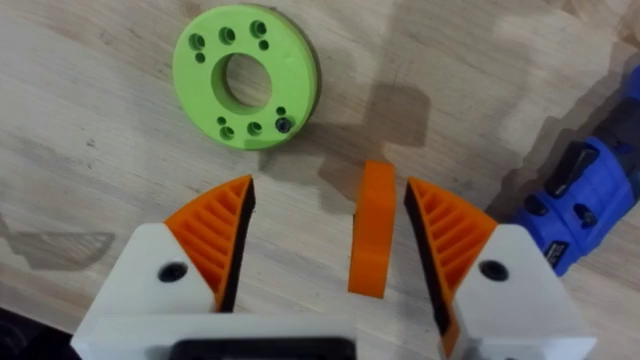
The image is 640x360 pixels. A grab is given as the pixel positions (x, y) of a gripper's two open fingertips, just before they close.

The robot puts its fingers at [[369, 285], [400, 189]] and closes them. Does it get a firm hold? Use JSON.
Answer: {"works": true}

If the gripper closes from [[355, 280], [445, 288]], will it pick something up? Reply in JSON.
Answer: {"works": false, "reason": "slips"}

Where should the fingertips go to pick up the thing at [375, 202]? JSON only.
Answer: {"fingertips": [[337, 225], [407, 239]]}

